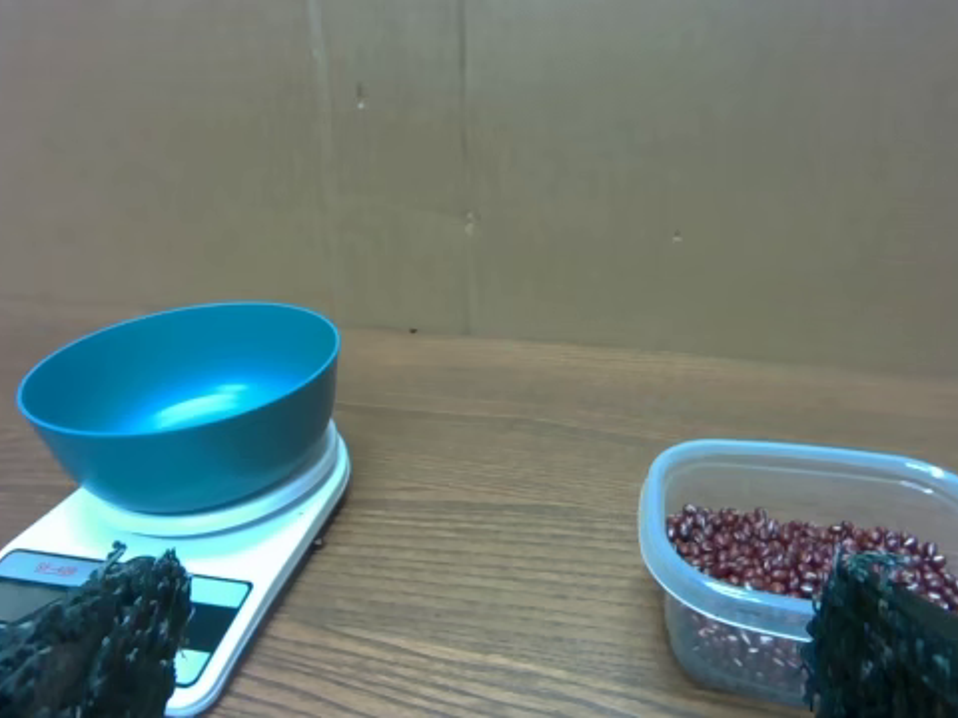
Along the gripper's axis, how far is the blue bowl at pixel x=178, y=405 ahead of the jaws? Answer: 30.4 centimeters
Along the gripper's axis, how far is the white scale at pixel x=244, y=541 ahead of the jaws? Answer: 19.9 centimeters
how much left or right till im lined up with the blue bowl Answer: Left: 22.1 centimeters
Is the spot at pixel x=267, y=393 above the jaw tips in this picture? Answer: Yes
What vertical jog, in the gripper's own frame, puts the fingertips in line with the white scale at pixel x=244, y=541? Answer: Down: 16.1 centimeters
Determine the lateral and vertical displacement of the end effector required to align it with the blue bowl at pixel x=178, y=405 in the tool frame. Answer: Left: 22.1 centimeters / down: 13.7 centimeters
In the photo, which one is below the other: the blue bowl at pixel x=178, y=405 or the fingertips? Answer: The fingertips
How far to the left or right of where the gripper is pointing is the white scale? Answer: Left: 14.1 centimeters
